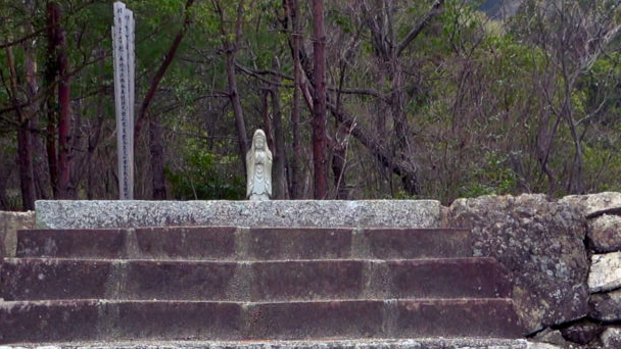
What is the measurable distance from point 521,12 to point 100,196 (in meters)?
8.68

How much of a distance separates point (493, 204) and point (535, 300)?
665 mm

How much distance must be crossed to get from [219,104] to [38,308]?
13.6 m

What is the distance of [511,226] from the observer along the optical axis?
5798mm

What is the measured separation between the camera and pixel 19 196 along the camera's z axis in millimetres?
17622

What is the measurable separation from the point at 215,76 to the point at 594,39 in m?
6.52

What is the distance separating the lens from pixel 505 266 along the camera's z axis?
5.74 metres

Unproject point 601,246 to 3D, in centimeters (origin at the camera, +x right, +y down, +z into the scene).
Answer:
(189, 47, 601)

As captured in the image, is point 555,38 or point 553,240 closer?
point 553,240

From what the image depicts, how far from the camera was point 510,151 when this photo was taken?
12.9m

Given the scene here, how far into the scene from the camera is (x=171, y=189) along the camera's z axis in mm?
16715

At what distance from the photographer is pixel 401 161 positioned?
12572 mm

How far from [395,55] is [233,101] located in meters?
2.92

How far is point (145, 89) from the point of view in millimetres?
14956

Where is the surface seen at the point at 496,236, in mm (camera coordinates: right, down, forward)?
(1167, 387, 5762)

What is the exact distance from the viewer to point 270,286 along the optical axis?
198 inches

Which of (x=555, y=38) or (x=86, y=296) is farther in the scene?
(x=555, y=38)

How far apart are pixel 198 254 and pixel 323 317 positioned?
0.90 m

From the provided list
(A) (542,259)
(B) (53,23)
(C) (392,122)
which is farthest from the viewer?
(C) (392,122)

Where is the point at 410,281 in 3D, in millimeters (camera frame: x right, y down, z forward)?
(563, 605, 5184)

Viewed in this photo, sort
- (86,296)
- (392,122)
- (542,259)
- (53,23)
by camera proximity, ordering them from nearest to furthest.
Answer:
1. (86,296)
2. (542,259)
3. (53,23)
4. (392,122)

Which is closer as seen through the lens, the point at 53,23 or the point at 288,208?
the point at 288,208

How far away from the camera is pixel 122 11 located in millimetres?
8265
